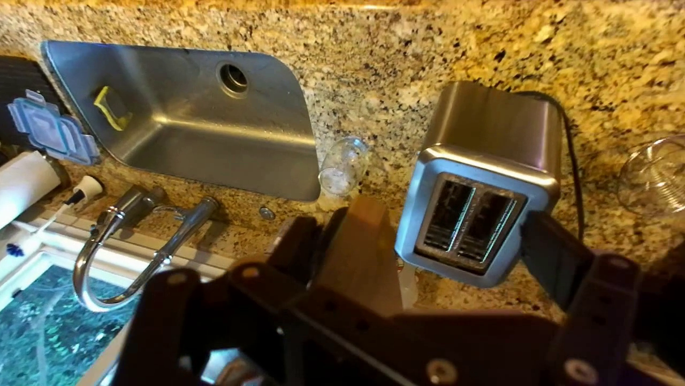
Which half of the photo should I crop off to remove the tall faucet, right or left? Left.
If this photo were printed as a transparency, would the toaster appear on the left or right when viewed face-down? Left.
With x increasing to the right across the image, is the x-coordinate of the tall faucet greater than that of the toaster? No.
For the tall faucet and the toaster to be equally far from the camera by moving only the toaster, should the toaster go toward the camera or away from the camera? Away from the camera.
